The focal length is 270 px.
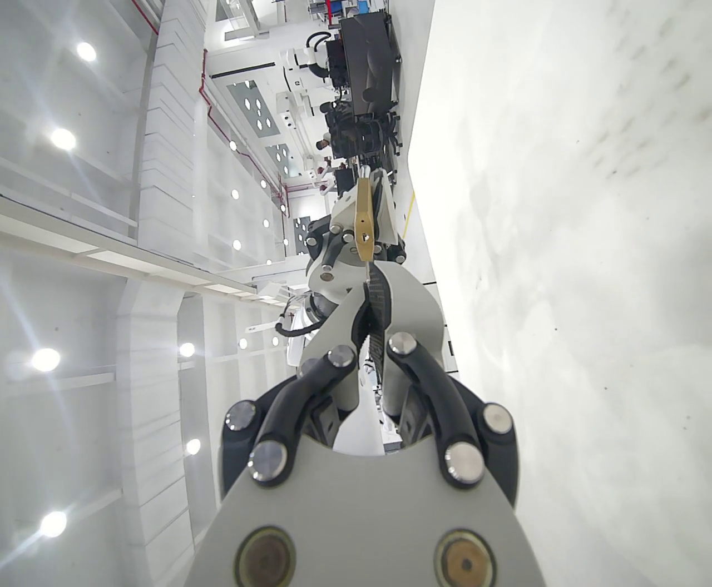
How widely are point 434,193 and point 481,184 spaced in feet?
0.634

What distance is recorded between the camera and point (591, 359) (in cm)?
18.6

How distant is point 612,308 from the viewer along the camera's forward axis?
0.526ft

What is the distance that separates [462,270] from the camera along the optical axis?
1.388ft

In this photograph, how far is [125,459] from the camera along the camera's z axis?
2.529 m

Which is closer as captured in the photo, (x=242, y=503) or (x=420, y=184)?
(x=242, y=503)

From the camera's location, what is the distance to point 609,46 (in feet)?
0.398

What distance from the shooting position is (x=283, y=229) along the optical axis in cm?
647.2

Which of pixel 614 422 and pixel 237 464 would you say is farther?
pixel 614 422

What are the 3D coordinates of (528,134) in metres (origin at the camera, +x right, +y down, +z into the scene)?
(0.136, -0.116, 0.206)

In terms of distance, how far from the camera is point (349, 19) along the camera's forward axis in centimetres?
325.3

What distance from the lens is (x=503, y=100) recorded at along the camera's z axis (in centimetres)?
22.9

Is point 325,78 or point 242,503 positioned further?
point 325,78

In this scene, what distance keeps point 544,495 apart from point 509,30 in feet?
1.523

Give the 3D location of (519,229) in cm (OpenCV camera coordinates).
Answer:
(15.2, -4.7, 24.7)

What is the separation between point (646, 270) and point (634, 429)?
10.7 centimetres

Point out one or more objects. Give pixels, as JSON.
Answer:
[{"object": "keyhole", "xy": [364, 237]}]

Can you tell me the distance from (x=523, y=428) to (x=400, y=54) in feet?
13.494
